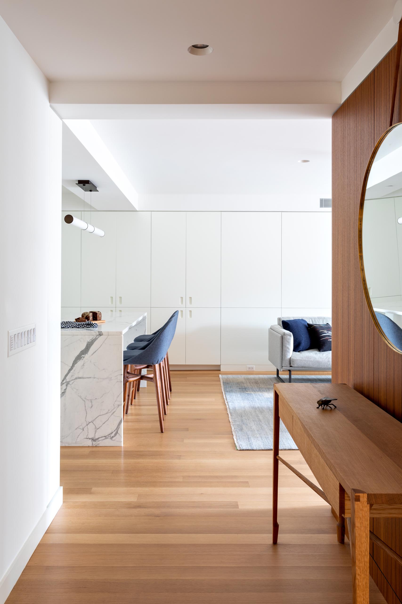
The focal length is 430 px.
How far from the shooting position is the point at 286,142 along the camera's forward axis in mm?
3762

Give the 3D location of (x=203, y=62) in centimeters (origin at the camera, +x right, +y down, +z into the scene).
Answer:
(1, -114, 203)

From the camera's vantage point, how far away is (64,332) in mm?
3375

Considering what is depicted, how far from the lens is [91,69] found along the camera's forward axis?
2131 mm

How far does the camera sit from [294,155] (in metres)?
4.14

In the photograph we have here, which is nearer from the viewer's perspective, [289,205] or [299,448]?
[299,448]

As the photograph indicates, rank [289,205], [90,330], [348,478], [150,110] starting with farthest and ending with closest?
[289,205], [90,330], [150,110], [348,478]

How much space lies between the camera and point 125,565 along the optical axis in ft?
6.24

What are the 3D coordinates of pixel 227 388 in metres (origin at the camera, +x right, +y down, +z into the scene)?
(0.32, 1.03, 5.11)

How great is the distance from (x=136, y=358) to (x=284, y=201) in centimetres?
365

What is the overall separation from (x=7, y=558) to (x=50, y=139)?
1984 mm

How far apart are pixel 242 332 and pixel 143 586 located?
4.57 metres

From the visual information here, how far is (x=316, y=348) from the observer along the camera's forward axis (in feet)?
17.3

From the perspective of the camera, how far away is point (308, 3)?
1.62 metres

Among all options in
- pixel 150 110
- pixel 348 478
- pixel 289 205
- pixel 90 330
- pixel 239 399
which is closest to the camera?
pixel 348 478

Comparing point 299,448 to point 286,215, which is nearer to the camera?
point 299,448

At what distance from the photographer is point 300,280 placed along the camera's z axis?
6.20 meters

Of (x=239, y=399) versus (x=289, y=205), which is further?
(x=289, y=205)

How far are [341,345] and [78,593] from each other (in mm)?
1670

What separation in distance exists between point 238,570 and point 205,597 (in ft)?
0.70

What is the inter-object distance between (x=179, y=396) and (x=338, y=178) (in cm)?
314

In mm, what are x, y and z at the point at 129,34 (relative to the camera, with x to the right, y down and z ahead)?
(-304, -1135, 1806)

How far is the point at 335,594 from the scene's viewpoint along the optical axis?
172cm
